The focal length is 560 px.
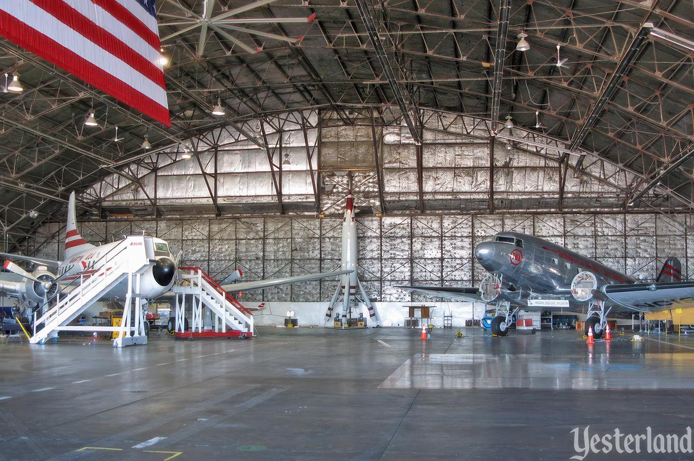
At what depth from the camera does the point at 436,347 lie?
70.8 feet

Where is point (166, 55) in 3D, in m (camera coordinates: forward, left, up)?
(32.31, 10.52, 10.18)

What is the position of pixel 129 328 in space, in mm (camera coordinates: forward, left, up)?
(23375, 9164, -4132)

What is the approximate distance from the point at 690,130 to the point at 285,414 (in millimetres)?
31848

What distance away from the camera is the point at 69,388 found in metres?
11.0

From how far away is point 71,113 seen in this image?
3747 cm

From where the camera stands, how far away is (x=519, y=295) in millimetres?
28250

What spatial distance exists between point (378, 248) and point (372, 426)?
3856 centimetres

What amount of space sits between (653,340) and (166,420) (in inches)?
1011

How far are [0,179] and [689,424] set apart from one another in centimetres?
4271

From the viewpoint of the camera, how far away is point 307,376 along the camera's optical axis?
12.9m

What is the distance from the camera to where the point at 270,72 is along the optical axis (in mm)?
38000

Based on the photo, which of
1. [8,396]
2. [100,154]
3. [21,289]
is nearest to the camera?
[8,396]

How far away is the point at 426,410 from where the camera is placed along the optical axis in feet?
28.2

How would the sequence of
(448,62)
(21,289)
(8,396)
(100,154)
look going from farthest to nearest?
(100,154), (448,62), (21,289), (8,396)

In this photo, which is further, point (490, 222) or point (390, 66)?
point (490, 222)

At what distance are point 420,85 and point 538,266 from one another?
18023 mm

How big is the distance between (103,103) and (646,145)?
116ft

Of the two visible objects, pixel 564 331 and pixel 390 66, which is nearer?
pixel 390 66

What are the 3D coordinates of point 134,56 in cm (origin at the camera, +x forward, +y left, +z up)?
(1218, 465, 382)

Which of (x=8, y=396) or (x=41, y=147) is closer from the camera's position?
(x=8, y=396)

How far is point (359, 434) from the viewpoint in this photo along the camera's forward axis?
7.00m

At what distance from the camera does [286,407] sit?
898 cm
